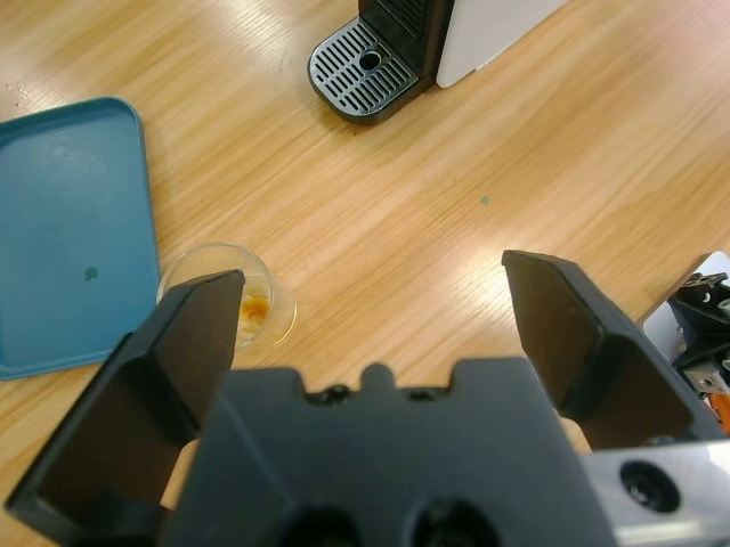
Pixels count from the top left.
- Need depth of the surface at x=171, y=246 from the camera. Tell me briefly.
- Estimated at 299 mm.
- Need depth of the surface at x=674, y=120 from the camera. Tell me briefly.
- Estimated at 322 mm.
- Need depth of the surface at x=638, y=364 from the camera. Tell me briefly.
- Estimated at 70 mm.
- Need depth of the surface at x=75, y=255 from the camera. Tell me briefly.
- Estimated at 296 mm.
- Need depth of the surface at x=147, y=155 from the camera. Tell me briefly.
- Estimated at 310 mm.
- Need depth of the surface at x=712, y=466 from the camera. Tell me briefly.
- Estimated at 46 mm.
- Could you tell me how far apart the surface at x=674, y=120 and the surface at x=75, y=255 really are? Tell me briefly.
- 573 mm or so.
